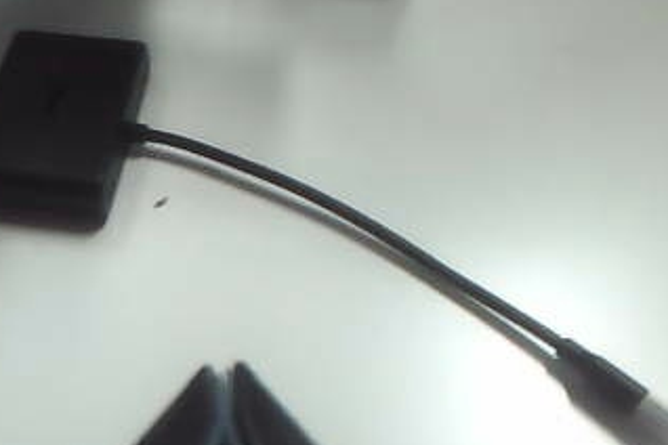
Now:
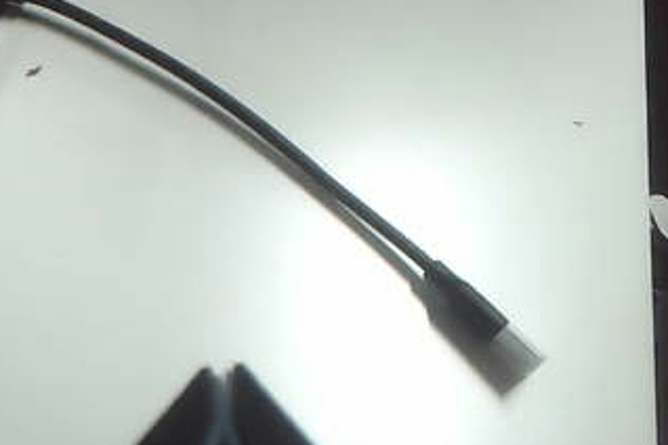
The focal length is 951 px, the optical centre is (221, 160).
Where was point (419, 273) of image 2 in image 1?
[550, 353]
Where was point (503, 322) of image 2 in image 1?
[642, 391]
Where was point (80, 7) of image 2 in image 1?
[196, 140]
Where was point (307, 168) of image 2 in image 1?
[425, 262]
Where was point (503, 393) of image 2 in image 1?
out of view
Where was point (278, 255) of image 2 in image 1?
[408, 348]
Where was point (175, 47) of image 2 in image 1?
[286, 164]
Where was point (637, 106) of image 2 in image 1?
out of view
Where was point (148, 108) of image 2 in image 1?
[267, 223]
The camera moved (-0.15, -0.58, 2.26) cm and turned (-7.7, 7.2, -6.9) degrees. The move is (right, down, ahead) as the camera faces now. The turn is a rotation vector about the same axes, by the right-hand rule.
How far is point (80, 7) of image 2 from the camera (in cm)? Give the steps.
Match in image 1: (196, 140)
Lens distortion: small
Without the rotation = (196, 140) rotated by (7.7, -7.2, 6.9) degrees = (85, 0)
Parallax in y = 0 - 7 = -7 px, too small to triangulate
Depth ~ 31.2 cm
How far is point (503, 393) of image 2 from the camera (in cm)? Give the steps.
Match in image 1: out of view, so can't triangulate
Depth ~ 26.7 cm
